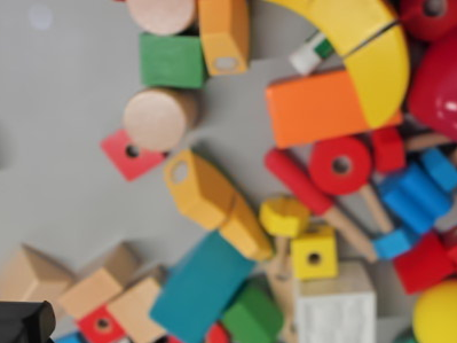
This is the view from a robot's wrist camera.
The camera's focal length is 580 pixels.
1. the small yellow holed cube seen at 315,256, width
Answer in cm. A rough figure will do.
approx. 3 cm
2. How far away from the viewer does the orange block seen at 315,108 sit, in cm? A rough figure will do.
approx. 41 cm
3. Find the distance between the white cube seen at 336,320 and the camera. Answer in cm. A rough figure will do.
approx. 42 cm
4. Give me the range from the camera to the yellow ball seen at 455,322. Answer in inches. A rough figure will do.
approx. 17 in
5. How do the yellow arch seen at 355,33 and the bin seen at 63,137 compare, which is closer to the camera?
the yellow arch
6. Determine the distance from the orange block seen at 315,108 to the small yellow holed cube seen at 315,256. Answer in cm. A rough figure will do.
approx. 12 cm
